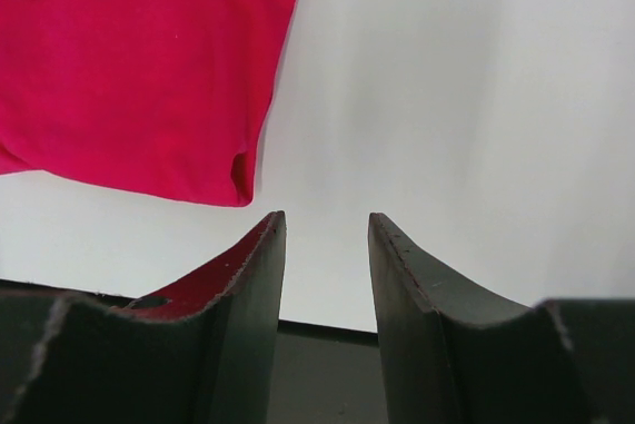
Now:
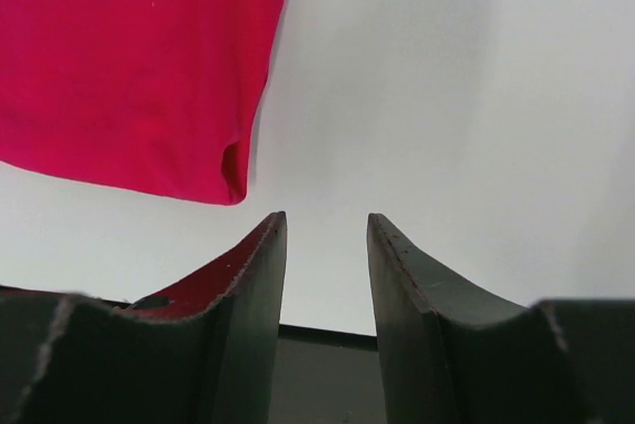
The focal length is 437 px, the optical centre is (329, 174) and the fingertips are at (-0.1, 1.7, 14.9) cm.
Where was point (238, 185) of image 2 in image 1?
[246, 189]
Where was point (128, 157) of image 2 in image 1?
[150, 166]
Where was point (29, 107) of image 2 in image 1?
[69, 123]
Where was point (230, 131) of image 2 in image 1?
[239, 143]
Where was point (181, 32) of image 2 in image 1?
[199, 59]
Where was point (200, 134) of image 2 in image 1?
[213, 145]
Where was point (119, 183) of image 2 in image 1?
[141, 189]
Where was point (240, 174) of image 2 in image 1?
[247, 179]
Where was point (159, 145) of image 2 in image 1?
[177, 155]
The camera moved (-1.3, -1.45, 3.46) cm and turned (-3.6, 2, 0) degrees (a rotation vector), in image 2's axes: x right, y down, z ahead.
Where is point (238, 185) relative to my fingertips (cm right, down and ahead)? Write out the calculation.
Match in image 1: (246, 189)
Lens distortion: small
Corrected for the turn = (246, 189) rotated by (3.6, -2, 0) degrees = (230, 162)
Parallax in y = 162 - 185 = -23 px
Pixels from centre = 162 - 174 = -12 px
Depth = (focal length · move down - pixels from centre · move ahead) / parallax = (437 · (-1.45) - (-12) · 3.46) / (-23) = (-633.65 - (-41.52)) / (-23) = -592.13 / (-23) = 25.7 cm
Right of the camera = (x - centre x) · depth / focal length = (238 - 329) · 25.7 / 437 = -5.4 cm
Down from the camera = (y - centre y) · depth / focal length = (185 - 174) · 25.7 / 437 = 0.6 cm
Offset = (right, down, depth) - fingertips = (-5.4, 0.6, 25.7) - (-0.1, 1.7, 14.9) = (-5.3, -1.1, 10.8) cm
Is that point where the fingertips would close? no
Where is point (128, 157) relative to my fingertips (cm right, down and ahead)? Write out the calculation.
Match in image 1: (150, 166)
Lens distortion: small
Corrected for the turn = (150, 166) rotated by (3.6, -2, 0) degrees = (131, 138)
Parallax in y = 138 - 157 = -19 px
Pixels from centre = 138 - 174 = -36 px
Depth = (focal length · move down - pixels from centre · move ahead) / parallax = (437 · (-1.45) - (-36) · 3.46) / (-19) = (-633.65 - (-124.56)) / (-19) = -509.09 / (-19) = 26.8 cm
Right of the camera ≈ -12.5 cm
Down from the camera ≈ -1.1 cm
Offset = (right, down, depth) - fingertips = (-12.5, -1.1, 26.8) - (-0.1, 1.7, 14.9) = (-12.4, -2.8, 11.9) cm
Is that point where the fingertips would close? no
